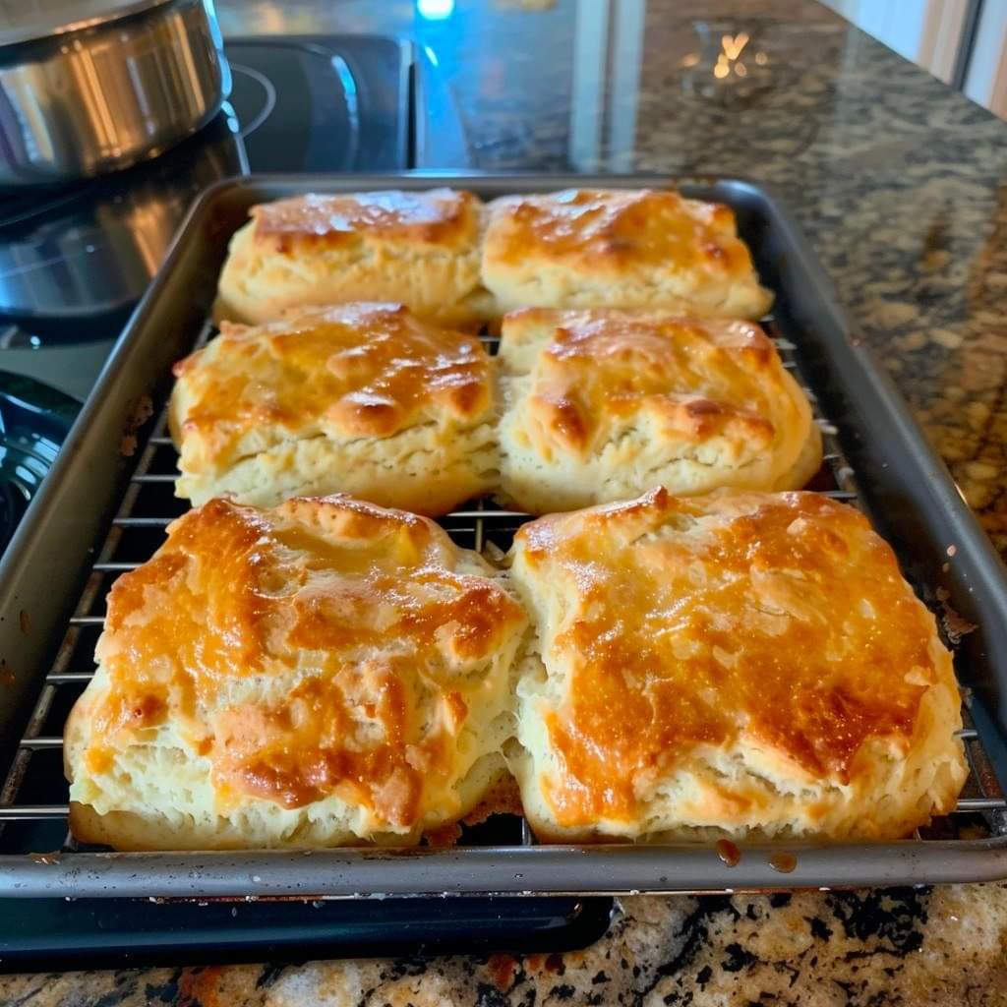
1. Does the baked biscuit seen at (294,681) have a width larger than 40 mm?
Yes
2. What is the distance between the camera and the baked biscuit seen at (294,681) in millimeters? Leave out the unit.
264
